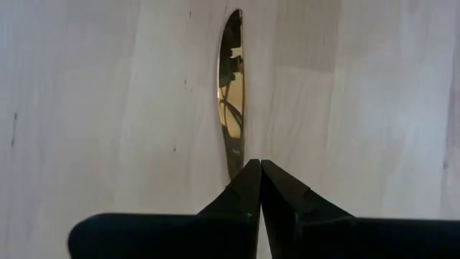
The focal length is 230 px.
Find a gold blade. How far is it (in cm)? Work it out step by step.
Position in the image: (231, 93)
Endpoints: (217, 94), (244, 94)
Size in the image = 244 - 217 = 27 px
Real size: about 1.8 cm
Depth = focal length * real size / size in the image = 230 * 1.8 / 27 = 15.3 cm
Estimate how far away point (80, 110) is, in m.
0.148
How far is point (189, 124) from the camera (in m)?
0.154
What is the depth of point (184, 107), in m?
0.154
